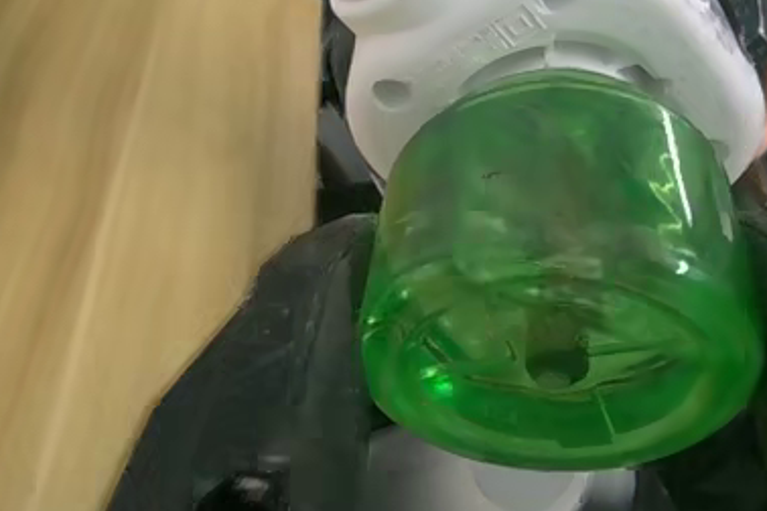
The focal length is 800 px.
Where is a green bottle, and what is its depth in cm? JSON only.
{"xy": [559, 311], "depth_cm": 7.9}
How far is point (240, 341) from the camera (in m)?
0.07
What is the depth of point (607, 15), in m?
0.10
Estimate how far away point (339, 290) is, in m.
0.08
